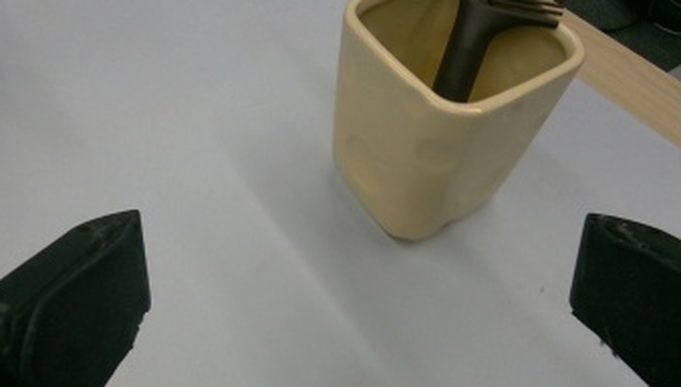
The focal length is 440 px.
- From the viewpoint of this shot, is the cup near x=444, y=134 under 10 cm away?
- No
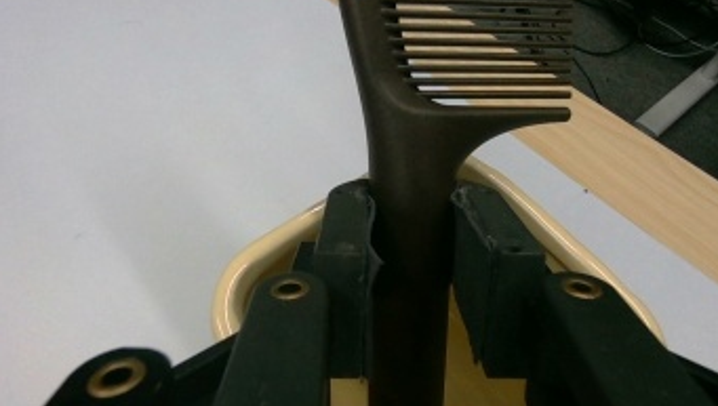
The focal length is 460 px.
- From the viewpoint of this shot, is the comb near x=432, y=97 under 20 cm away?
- Yes
